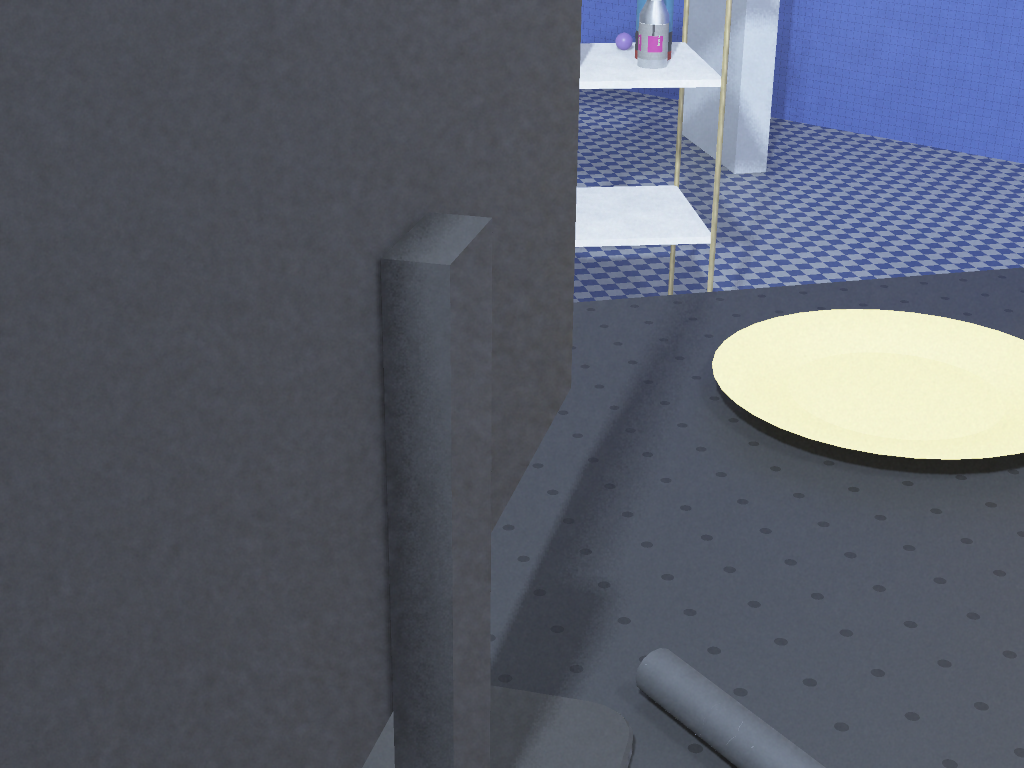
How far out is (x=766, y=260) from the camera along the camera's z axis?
11.157 ft

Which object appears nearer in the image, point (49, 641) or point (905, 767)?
point (49, 641)

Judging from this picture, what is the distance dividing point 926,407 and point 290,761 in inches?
27.26

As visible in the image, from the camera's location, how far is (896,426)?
1040 millimetres

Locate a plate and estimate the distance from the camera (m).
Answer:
(881,382), 1.109 m

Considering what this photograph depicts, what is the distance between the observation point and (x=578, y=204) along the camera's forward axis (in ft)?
9.200

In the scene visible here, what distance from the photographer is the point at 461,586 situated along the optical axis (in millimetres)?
580

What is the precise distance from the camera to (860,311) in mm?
1203

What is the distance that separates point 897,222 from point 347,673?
3319mm

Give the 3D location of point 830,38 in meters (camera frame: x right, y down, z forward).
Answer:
(0.934, -1.014, 4.407)

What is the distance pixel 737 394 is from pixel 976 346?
22.3cm

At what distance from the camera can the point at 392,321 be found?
1.733 ft

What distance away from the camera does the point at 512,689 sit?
0.746 metres

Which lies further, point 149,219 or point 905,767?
point 905,767

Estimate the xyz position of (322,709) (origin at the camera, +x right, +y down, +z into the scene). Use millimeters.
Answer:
(-65, 112, 518)

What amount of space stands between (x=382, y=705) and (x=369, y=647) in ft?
0.121

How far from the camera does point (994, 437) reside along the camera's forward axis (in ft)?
3.323

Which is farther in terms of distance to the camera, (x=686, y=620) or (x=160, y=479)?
(x=686, y=620)
